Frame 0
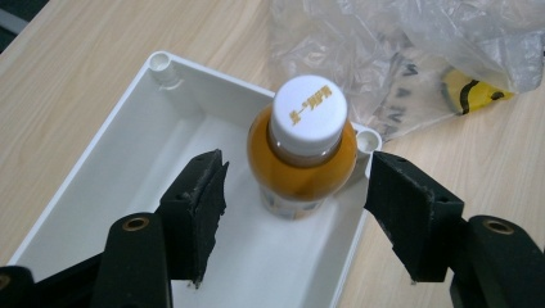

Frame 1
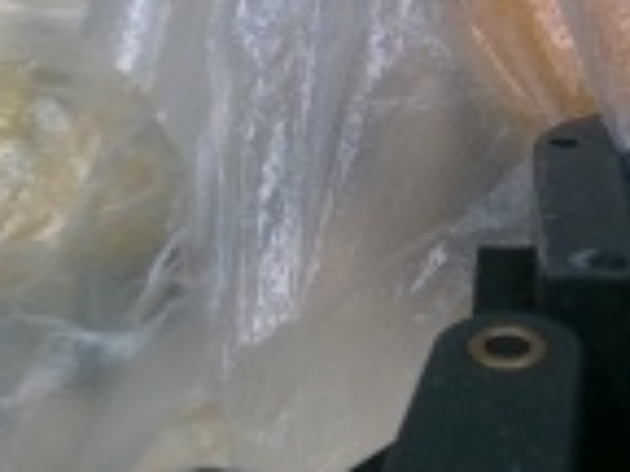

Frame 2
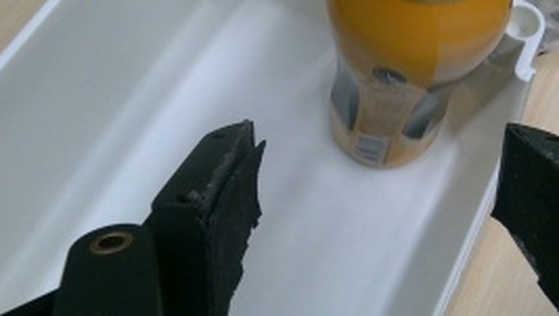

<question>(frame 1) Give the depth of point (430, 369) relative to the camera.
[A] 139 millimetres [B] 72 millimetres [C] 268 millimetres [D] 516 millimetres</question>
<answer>[B] 72 millimetres</answer>
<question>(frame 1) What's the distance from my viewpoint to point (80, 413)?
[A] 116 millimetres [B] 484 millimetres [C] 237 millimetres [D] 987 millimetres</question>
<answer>[C] 237 millimetres</answer>
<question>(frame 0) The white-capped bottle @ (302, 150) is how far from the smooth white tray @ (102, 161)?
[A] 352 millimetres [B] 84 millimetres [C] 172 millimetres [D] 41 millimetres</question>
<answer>[C] 172 millimetres</answer>
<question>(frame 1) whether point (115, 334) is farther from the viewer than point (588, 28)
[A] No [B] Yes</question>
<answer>[B] Yes</answer>
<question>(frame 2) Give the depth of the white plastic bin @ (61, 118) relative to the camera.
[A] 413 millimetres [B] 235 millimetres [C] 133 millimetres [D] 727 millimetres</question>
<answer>[B] 235 millimetres</answer>
